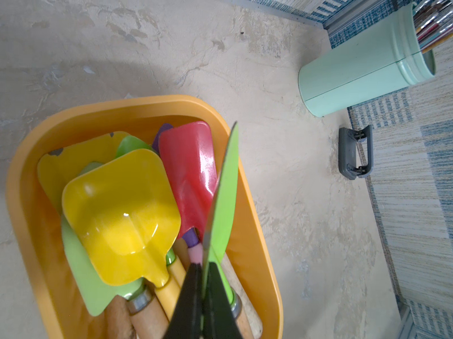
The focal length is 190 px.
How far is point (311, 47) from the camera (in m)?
0.422
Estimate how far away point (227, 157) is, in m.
0.096
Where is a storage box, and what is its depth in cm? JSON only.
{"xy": [117, 108], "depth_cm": 13.2}
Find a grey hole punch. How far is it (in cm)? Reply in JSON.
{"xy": [355, 153], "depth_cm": 42.9}
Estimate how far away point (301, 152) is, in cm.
34.9
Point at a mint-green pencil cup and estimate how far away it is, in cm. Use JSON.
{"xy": [359, 74], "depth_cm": 29.5}
